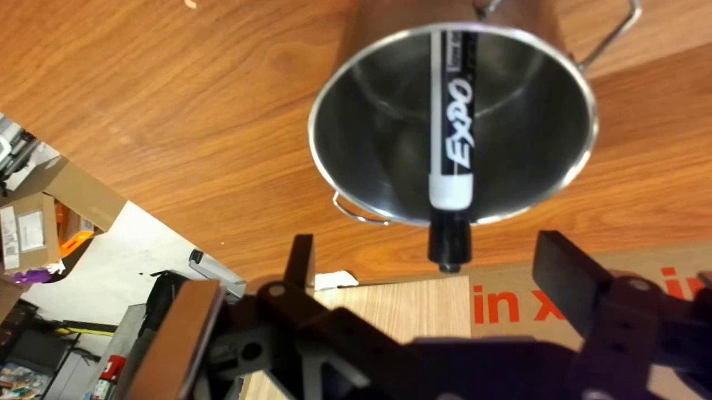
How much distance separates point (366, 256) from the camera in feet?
1.149

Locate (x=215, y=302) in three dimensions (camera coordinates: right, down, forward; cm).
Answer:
(-3.7, 2.7, 10.7)

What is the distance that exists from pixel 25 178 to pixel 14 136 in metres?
0.157

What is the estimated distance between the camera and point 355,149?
7.11 inches

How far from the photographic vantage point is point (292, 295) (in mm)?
113

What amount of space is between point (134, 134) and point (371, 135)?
18.5cm

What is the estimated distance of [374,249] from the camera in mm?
341

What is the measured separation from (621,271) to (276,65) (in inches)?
10.06

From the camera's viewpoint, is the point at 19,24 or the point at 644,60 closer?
the point at 644,60

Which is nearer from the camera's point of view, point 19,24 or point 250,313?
point 250,313

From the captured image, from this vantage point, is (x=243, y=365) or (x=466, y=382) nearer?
(x=466, y=382)

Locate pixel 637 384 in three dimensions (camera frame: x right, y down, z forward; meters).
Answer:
(0.050, 0.033, 0.073)

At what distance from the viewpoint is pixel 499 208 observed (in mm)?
159

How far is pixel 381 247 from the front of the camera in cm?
33.6

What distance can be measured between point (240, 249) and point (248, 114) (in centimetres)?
17.1

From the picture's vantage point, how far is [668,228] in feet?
0.843

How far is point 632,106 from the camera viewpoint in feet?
0.642

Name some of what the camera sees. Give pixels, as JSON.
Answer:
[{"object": "EXPO marker", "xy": [452, 146]}]
